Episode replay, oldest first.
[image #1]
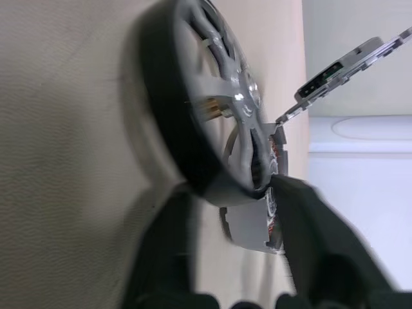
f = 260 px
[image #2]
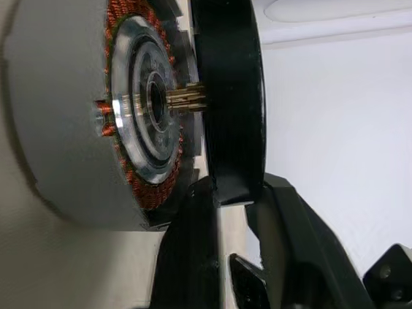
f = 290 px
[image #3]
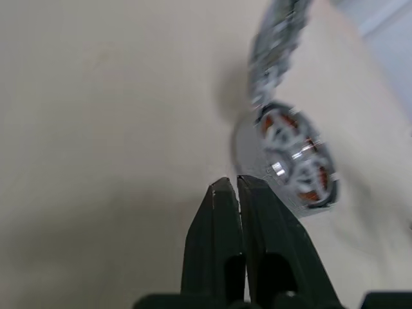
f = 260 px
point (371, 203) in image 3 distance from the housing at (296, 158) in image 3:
175 mm.
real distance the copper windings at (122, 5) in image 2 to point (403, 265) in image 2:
213 mm.
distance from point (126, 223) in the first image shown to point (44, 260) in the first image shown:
28 mm.
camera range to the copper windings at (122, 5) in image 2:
89 mm.
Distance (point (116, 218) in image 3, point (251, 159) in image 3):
97 mm.
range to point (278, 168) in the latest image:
176 mm.
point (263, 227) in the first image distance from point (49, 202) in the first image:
118 mm.
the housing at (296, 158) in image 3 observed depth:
198 mm.
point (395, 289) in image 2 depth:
185 mm.
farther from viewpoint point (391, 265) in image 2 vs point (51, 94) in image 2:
Point (391, 265) in image 2.
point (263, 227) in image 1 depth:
150 mm.
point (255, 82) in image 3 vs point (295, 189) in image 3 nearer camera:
Point (255, 82) in image 3.
